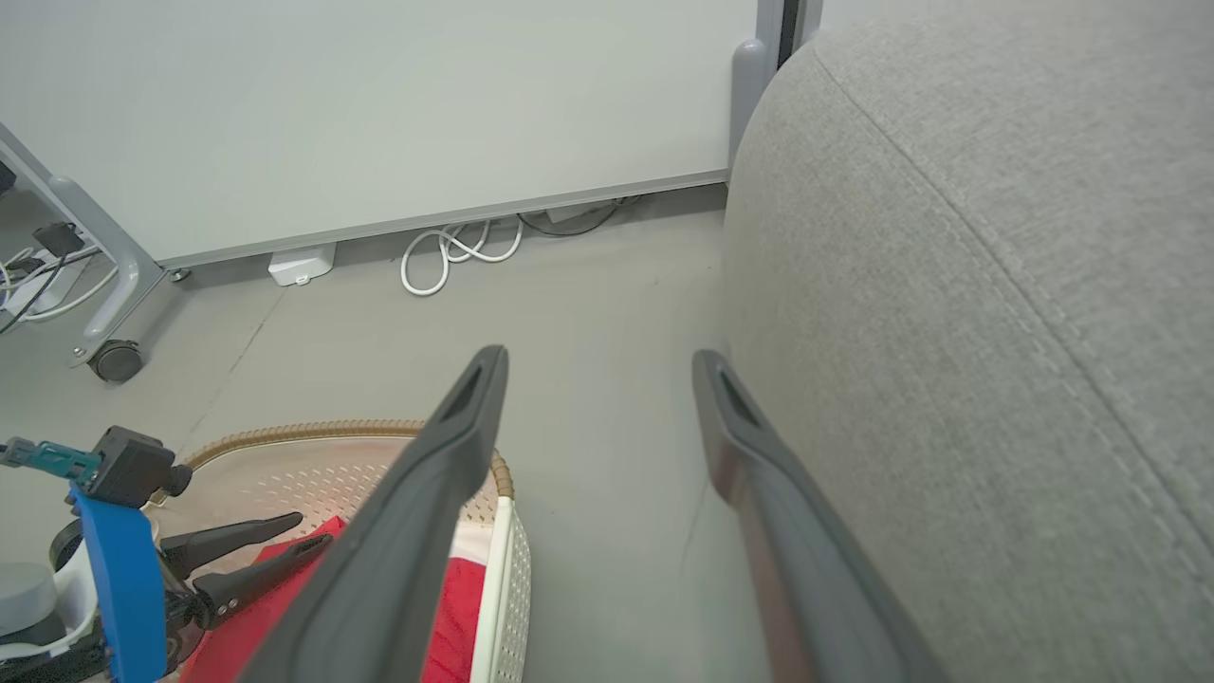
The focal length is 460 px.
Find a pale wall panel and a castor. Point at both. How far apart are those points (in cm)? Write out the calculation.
Pale wall panel: pixel (379, 115), depth ≈ 56.7 cm
Castor: pixel (117, 360), depth ≈ 63.8 cm
Difference across the image ≈ 52.7 cm
Depth difference = 63.8 − 56.7 = 7.1 cm
Distance = √(difference across the image² + depth difference²) = √(52.7² + 7.1²) = 53.2 cm
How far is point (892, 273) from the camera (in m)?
0.161
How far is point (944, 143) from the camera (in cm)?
16.6
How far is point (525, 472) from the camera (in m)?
0.472
